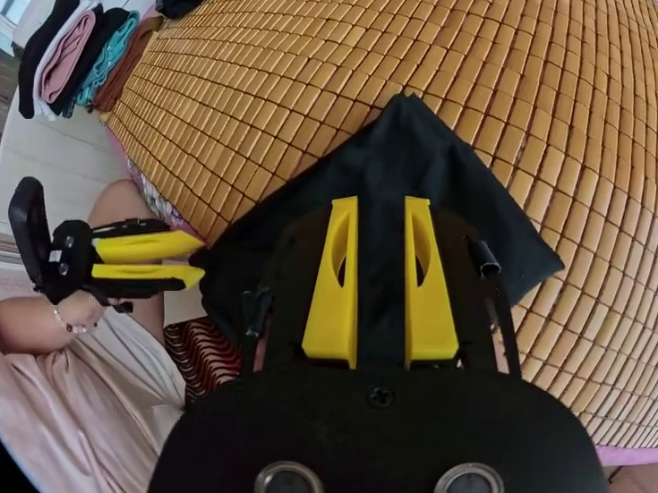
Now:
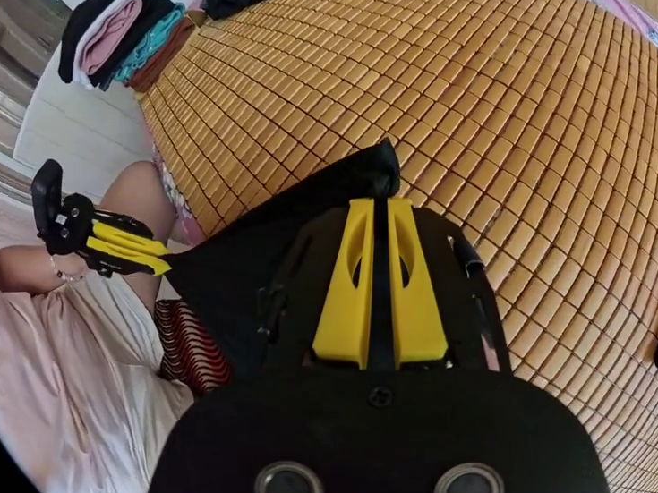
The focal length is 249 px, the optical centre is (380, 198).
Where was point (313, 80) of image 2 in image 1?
[294, 47]
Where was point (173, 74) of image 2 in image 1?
[137, 84]
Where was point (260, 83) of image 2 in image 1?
[235, 63]
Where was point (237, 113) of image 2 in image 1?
[215, 98]
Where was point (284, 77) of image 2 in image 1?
[260, 51]
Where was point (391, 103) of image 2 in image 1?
[385, 53]
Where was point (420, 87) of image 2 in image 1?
[411, 33]
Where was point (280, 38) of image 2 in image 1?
[248, 17]
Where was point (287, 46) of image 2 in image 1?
[257, 23]
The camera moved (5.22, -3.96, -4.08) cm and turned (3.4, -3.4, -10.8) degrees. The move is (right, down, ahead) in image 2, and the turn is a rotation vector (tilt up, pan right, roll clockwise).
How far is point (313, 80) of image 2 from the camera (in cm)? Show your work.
Same point in image 1: (294, 47)
Lens distortion: too large to triangulate
Estimated depth ≈ 46.0 cm
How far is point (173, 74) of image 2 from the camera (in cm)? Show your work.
Same point in image 1: (137, 84)
Lens distortion: too large to triangulate
Estimated depth ≈ 61.3 cm
